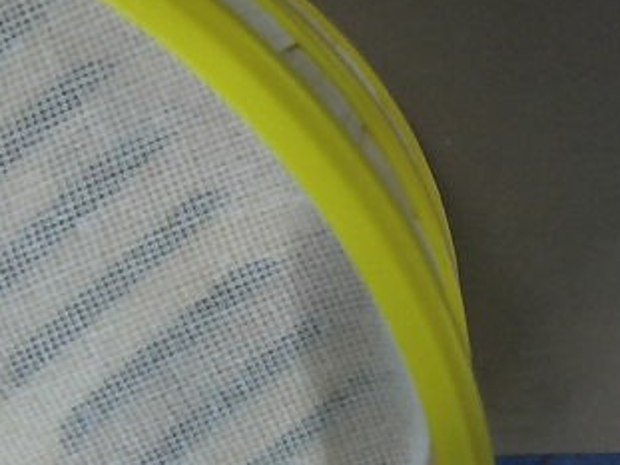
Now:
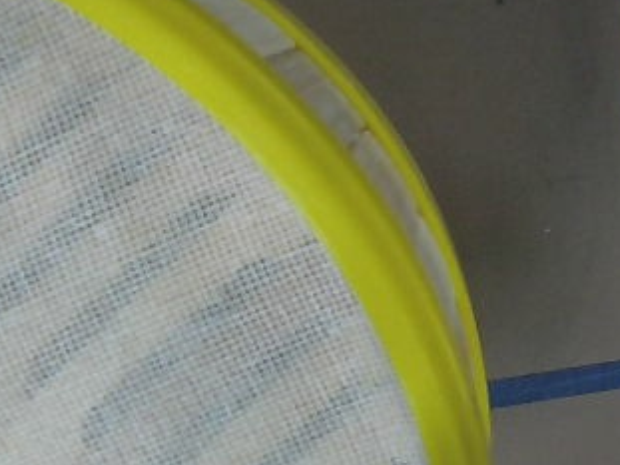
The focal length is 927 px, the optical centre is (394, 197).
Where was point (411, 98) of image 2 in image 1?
[541, 103]
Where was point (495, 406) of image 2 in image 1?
out of view
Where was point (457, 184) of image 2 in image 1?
[578, 215]
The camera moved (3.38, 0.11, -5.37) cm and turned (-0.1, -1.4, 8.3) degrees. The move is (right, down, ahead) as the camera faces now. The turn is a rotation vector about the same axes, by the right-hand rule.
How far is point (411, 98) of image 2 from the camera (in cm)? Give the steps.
Same point in image 1: (541, 103)
Lens distortion: small
Without the rotation = (541, 103) rotated by (0.1, 1.4, -8.3) degrees = (549, 79)
Shift in x = 549 - 411 = 138 px
Pixels from centre = 549 - 394 = 155 px
Depth = (focal length * move right - pixels from centre * move ahead) / shift = (927 * 3.38 - 155 * (-5.37)) / 138 = (3133.26 - (-832.35)) / 138 = 3965.61 / 138 = 28.7 cm
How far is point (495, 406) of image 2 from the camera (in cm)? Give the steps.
Same point in image 1: out of view, so can't triangulate
Depth: about 30.9 cm
